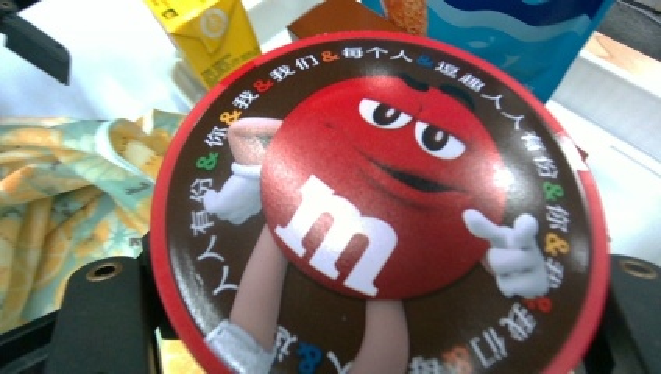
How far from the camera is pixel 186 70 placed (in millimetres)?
265

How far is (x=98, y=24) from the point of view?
352 mm

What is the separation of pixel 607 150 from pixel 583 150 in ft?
0.051

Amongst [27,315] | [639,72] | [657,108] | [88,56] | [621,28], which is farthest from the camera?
[621,28]

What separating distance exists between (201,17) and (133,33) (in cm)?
22.9

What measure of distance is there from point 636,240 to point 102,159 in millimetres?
294

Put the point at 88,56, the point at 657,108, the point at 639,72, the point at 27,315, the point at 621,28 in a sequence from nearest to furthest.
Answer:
the point at 657,108 < the point at 27,315 < the point at 639,72 < the point at 88,56 < the point at 621,28

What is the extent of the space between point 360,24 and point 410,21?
0.032 meters

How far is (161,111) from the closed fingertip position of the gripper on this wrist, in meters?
0.177

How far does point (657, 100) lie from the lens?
191mm

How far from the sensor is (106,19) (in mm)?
353

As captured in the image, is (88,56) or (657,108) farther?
(88,56)

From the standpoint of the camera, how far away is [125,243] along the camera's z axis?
240mm

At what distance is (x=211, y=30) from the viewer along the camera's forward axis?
0.173 m

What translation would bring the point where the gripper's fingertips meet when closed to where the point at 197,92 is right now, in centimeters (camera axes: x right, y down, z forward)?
(-11.8, -8.4, 16.7)

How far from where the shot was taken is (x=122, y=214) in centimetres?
25.0

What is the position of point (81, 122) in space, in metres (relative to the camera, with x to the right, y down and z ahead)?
(-0.136, -0.035, 0.185)

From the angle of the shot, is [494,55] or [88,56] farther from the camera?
[88,56]

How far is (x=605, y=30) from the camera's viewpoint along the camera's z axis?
1.090m

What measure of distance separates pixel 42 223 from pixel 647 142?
40.2 centimetres

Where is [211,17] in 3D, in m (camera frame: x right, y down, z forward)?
(-0.059, -0.085, 0.169)

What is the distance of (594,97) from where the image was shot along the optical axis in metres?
0.215

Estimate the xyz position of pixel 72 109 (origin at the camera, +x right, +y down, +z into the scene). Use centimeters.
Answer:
(-23.4, -7.0, 30.6)

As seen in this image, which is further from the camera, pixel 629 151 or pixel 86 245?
pixel 86 245

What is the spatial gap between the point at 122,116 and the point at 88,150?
14.3 cm

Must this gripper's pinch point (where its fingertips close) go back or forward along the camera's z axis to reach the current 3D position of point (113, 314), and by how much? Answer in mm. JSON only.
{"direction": "back", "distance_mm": 53}

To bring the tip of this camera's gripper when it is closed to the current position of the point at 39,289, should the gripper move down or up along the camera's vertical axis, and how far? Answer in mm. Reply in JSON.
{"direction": "down", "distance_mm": 65}
